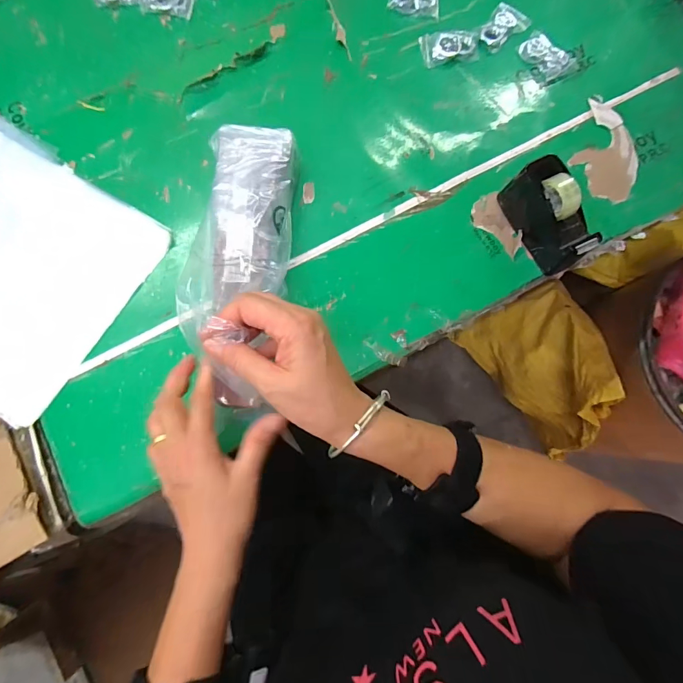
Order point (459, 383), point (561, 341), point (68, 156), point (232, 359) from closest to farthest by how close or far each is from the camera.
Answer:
point (232, 359)
point (68, 156)
point (561, 341)
point (459, 383)

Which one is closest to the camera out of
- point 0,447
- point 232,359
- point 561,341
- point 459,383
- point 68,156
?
point 232,359

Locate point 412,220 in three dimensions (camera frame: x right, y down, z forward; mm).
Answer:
(85, -144, 463)

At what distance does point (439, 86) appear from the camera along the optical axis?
0.49 metres

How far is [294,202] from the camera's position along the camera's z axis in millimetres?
462

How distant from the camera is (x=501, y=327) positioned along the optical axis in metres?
0.85

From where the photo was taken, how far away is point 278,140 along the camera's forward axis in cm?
42.5

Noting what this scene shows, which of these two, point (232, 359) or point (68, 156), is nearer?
point (232, 359)

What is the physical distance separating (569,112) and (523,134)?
64mm

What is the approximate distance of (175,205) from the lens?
0.47 meters

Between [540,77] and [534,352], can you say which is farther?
[534,352]

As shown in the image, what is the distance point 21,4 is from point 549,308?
0.96m

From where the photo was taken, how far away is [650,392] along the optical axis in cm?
60.8

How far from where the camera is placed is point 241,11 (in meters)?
0.51

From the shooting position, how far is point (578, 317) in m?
0.72

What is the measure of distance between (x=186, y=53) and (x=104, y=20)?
11.7 cm

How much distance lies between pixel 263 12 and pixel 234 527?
0.62 metres

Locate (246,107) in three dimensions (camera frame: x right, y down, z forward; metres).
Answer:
(-0.118, -0.292, 0.486)

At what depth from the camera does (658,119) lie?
47.6 cm

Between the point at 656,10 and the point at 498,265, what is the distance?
42.3 centimetres

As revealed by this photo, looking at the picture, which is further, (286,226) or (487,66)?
(487,66)

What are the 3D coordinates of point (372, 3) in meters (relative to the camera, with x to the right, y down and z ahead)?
(0.041, -0.439, 0.505)

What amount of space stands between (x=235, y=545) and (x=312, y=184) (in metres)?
0.39
